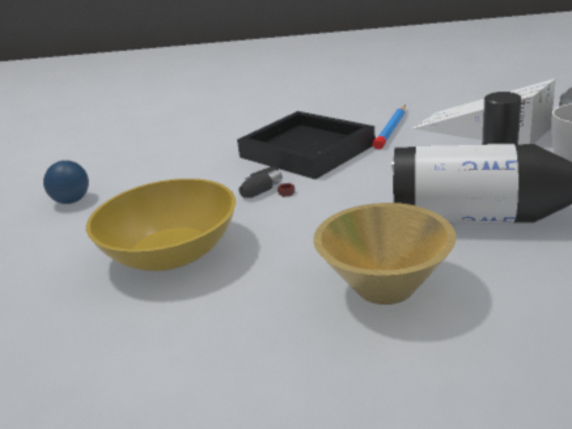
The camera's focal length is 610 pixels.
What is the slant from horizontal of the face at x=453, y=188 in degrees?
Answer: ~71°.
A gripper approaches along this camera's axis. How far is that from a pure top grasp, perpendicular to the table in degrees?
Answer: ~62°.
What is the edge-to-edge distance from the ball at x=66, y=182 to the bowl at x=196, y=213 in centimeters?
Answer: ~7.8 centimeters.
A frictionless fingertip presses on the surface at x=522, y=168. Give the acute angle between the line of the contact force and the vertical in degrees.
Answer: ~41°.
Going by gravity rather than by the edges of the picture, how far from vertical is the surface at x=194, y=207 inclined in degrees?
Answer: ~39°.
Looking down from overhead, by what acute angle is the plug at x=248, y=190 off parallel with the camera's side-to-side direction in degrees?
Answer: ~41°.
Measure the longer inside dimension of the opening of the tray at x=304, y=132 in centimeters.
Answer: ~8.3 centimeters.
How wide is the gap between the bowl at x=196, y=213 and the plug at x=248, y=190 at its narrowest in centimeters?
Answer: ~3.9 centimeters.
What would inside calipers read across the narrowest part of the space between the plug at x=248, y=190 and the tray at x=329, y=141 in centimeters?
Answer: ~2.1 centimeters.
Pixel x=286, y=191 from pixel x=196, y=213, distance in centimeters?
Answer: ~8.0 centimeters.
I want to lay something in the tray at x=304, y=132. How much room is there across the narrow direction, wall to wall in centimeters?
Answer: ~7.3 centimeters.
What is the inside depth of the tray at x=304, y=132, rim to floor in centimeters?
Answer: ~1.2 centimeters.
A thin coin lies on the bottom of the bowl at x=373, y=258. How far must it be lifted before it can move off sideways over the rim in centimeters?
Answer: ~3.5 centimeters.
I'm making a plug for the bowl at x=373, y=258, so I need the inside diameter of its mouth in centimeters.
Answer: ~7.4 centimeters.
